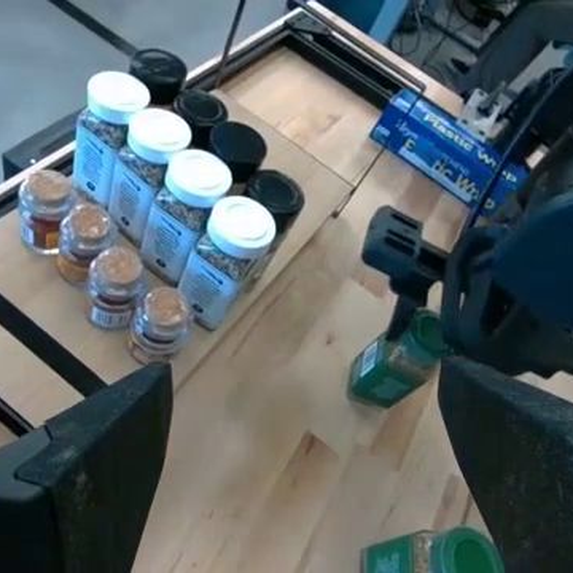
Would a person carrying the white-topped jar near (116, 93) over to the green jar near (393, 368) have to move it toward the right or the left side of the photo?
A. left B. right
Answer: B
Would the fingertips stop short of being level with the green jar near (393, 368) if the gripper moved 20 cm the way it points?
A. No B. Yes
Answer: B
Would the fingertips stop short of being level with the white-topped jar near (116, 93) if the gripper moved 60 cm the way it points?
A. No B. Yes
Answer: A
In the picture, does the path from the white-topped jar near (116, 93) to the green jar near (393, 368) go down or up?
A. up B. down
Answer: B
